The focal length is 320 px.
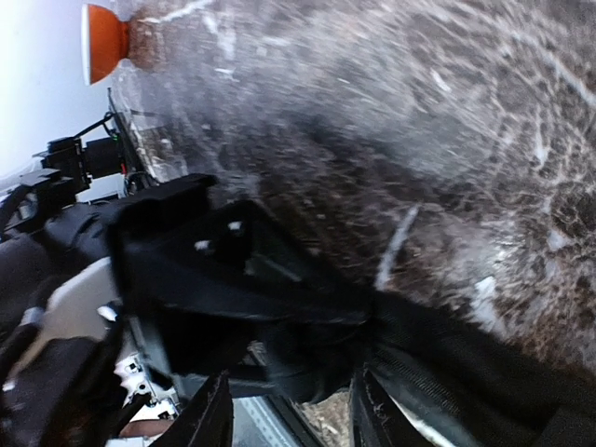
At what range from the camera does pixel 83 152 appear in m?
0.406

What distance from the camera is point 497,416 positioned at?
7.3 centimetres

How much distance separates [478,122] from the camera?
0.067 m

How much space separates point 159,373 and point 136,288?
0.181 feet

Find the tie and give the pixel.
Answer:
(317, 368)

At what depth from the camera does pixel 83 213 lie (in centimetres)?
16.5

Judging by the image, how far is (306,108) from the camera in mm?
116

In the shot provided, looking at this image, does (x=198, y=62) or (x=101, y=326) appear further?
(x=198, y=62)

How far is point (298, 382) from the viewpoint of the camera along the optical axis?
0.107 meters

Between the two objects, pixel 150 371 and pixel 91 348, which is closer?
pixel 91 348

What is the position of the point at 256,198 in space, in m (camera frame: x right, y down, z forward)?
(-0.017, -0.013, 0.166)

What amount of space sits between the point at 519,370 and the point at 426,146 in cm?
7.1

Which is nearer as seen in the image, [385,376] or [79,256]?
[385,376]

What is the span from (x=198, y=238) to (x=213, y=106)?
9.5cm

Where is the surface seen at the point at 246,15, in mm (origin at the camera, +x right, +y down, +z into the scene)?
(-20, -99, 128)

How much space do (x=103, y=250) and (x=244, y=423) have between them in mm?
299

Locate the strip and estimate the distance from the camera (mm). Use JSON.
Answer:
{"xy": [484, 364], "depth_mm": 79}

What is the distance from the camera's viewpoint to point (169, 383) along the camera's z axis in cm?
13.8

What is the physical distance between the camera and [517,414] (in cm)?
6.8
